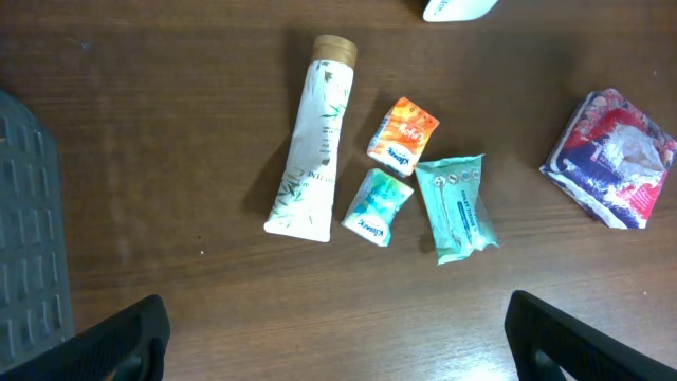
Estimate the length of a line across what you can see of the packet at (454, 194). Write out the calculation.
Real size ≈ 11.5 cm
Edges: (448, 159), (465, 258)
Size in the image = √((465 − 448)² + (258 − 159)²) = 100 px
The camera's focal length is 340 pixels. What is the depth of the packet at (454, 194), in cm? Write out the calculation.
Distance from the camera = focal length × real size / size in the image = 340 × 11.5 / 100 = 39.1 cm
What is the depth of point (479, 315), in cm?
42.3
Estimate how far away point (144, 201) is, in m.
0.348
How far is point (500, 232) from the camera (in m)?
0.435
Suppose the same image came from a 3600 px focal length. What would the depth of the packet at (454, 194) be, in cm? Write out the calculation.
Distance from the camera = focal length × real size / size in the image = 3600 × 11.5 / 100 = 414.0 cm
